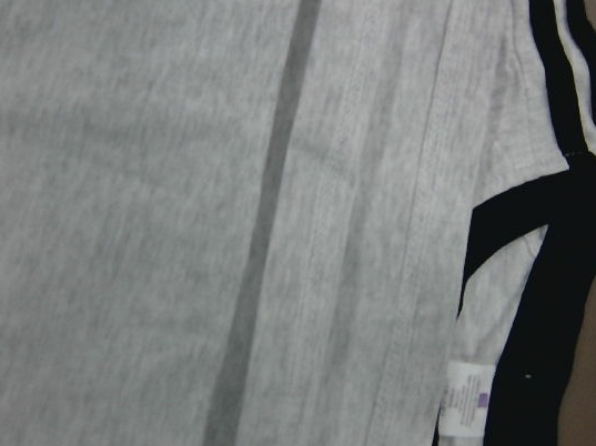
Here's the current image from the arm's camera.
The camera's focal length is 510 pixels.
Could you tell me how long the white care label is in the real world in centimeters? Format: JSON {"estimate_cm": 2.6}
